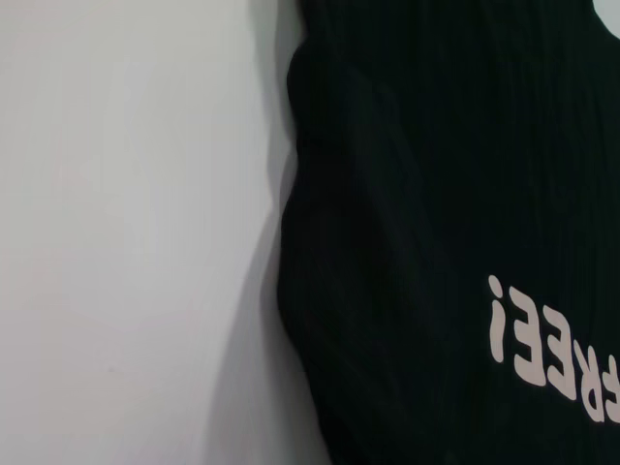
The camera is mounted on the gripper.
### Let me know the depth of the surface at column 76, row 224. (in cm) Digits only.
16.9

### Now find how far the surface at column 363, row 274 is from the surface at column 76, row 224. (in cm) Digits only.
11.1

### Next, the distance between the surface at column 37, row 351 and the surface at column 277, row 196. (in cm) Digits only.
10.8

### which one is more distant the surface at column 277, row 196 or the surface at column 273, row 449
surface at column 277, row 196

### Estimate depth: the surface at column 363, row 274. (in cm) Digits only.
23.3

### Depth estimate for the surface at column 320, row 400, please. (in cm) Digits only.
21.1

